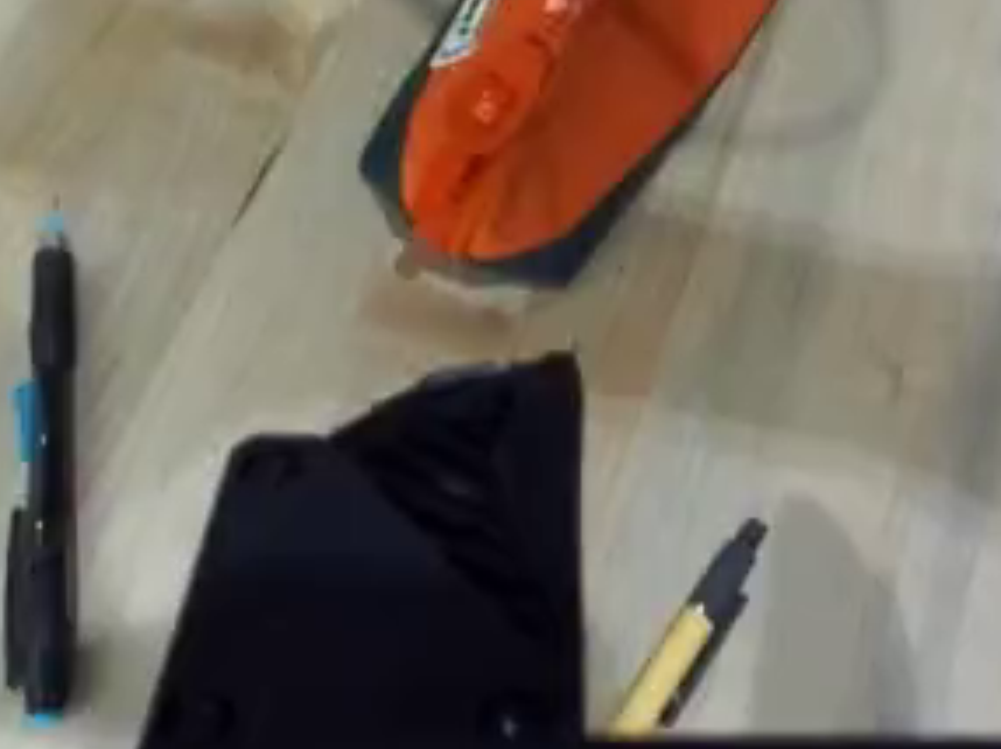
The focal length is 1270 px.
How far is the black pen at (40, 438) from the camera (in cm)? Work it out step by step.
Physical size ≈ 13.7 cm
Endpoints: (40, 229), (40, 719)
Size in pixels = 719 - 229 = 490 px
Depth = focal length · physical size / size in pixels = 1270 · 13.7 / 490 = 35.5 cm
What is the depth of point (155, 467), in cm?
35.8
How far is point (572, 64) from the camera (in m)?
0.334
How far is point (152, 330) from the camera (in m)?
0.371
